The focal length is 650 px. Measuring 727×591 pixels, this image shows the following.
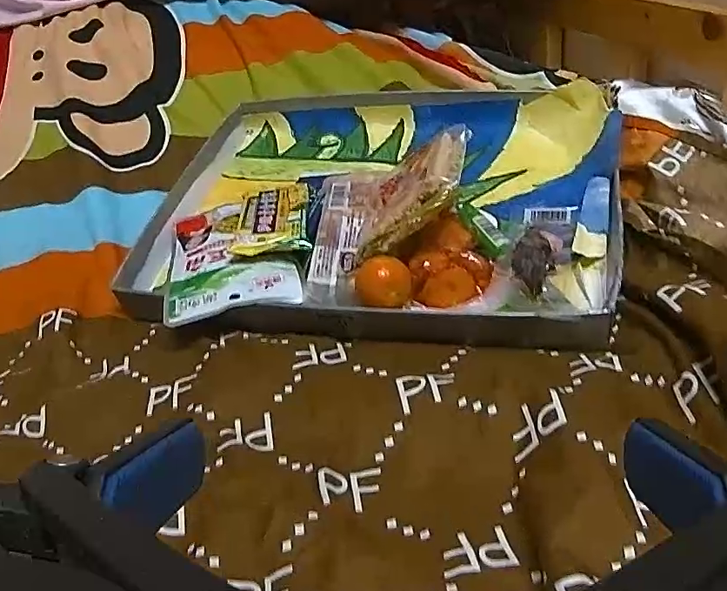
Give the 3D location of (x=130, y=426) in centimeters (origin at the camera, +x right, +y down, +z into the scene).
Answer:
(-13.9, 7.8, 36.6)

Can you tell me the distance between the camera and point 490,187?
496mm

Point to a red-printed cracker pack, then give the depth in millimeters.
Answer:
(416,179), 408 millimeters

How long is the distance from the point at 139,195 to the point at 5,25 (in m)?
0.37

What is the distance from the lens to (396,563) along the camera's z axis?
253 mm

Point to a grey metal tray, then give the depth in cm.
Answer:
[370,323], 39.5 cm

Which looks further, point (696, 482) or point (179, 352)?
point (179, 352)

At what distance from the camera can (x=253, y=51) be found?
0.65 metres

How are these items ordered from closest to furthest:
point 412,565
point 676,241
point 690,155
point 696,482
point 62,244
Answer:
point 696,482 < point 412,565 < point 676,241 < point 690,155 < point 62,244

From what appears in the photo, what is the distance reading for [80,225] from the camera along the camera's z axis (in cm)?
52.2

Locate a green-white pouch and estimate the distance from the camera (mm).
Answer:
(225,275), 434 mm

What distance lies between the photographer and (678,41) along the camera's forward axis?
0.51 m

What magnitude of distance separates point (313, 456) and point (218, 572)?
3.27 inches

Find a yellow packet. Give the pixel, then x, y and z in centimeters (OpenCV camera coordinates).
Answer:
(266, 212), at (-7.2, -6.1, 47.6)

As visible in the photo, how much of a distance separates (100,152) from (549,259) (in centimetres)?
42.0

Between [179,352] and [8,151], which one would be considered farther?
[8,151]

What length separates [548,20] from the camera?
0.74 m

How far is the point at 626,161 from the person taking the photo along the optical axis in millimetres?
446

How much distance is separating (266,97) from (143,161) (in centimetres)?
13.9

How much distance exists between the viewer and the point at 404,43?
2.230ft

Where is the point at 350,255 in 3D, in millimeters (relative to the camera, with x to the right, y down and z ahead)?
(-9, -26, 428)
